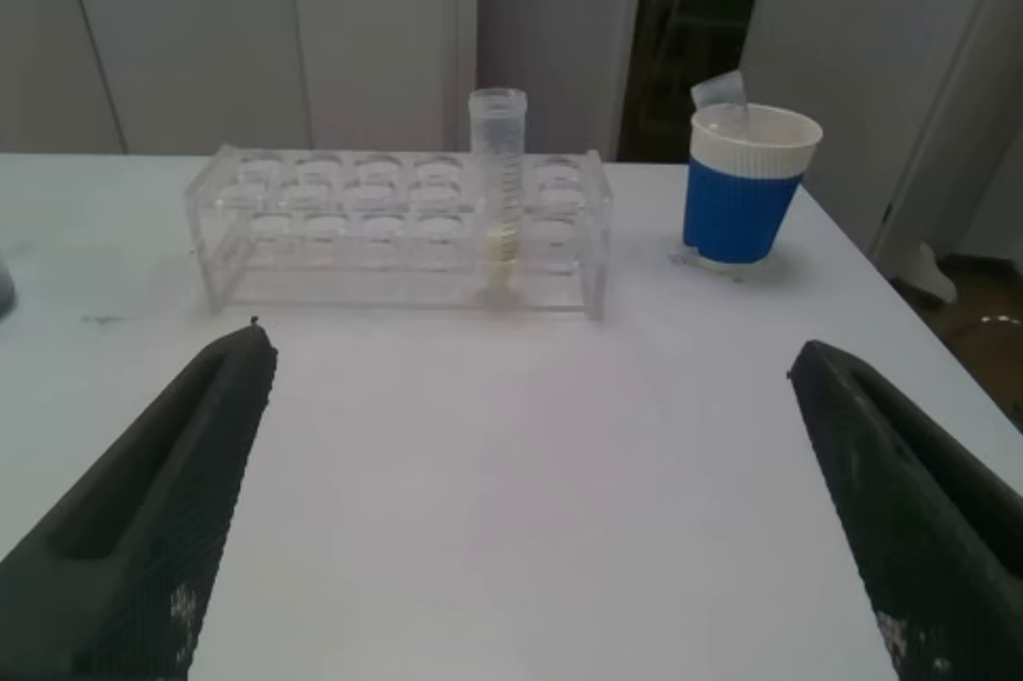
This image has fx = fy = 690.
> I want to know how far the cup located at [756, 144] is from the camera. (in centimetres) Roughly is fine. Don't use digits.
forty centimetres
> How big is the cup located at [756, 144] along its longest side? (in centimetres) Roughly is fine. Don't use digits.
ten centimetres
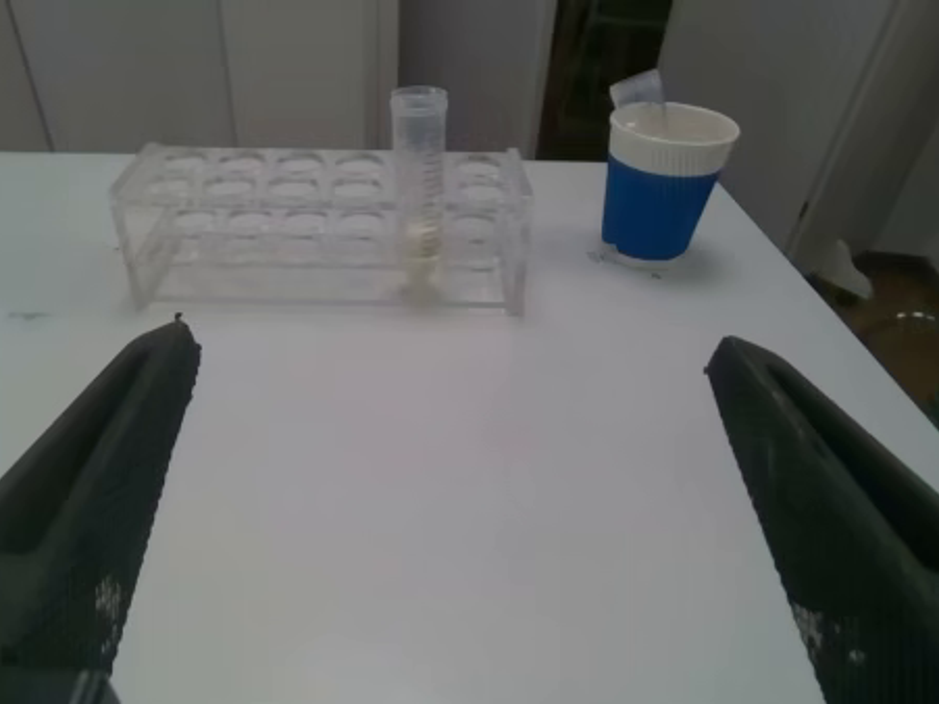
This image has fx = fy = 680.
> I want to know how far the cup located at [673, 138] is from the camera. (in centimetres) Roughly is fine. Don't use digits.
forty-three centimetres
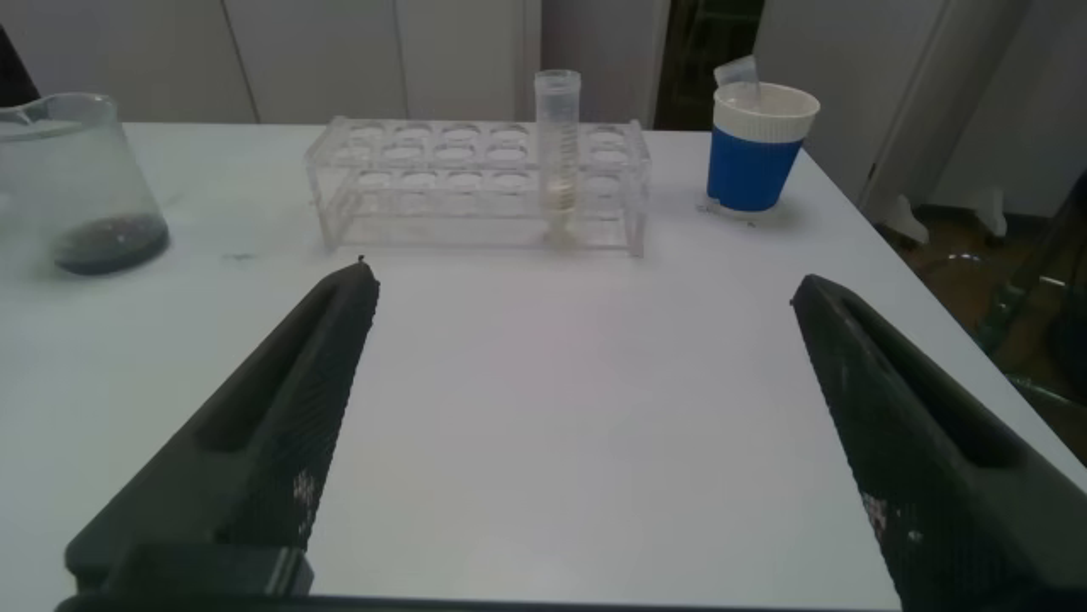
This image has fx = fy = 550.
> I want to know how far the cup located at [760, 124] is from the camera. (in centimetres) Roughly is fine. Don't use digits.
forty centimetres
